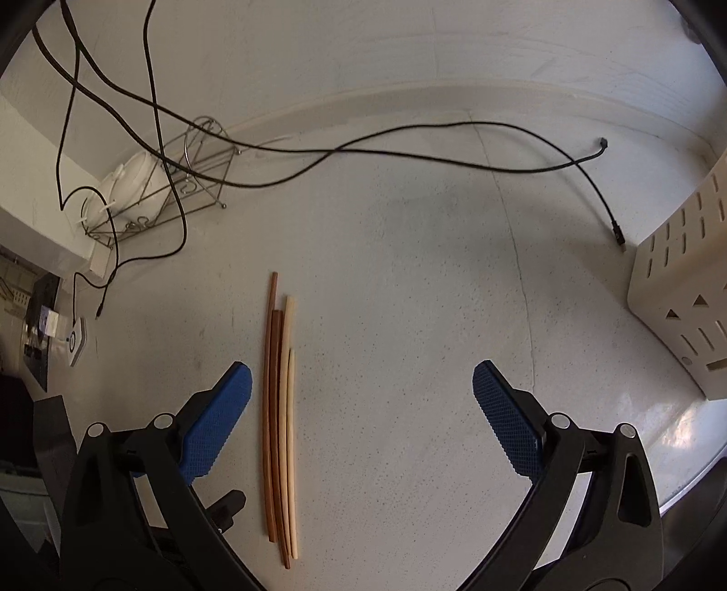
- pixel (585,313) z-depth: 17 cm
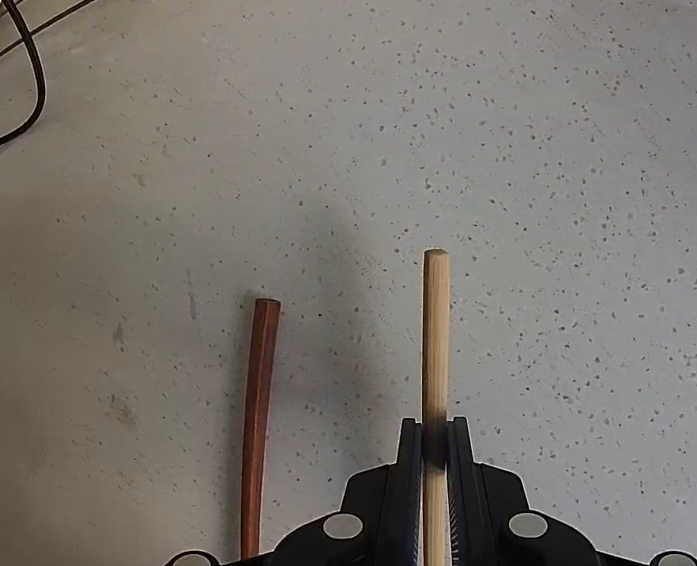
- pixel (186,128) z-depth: 17 cm
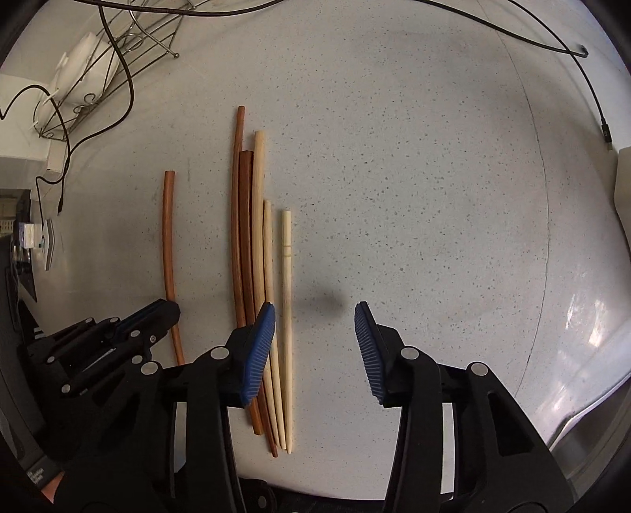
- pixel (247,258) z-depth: 14 cm
